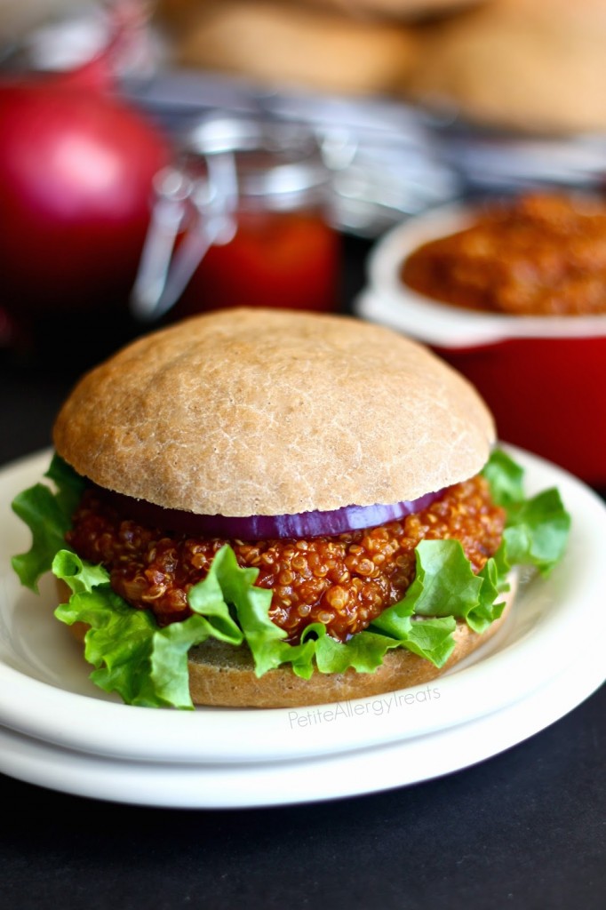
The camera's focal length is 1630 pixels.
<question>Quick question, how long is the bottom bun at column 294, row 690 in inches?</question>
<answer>3.7</answer>
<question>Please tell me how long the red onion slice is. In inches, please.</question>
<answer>2.8</answer>
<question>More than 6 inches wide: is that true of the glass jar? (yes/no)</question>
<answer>No.</answer>
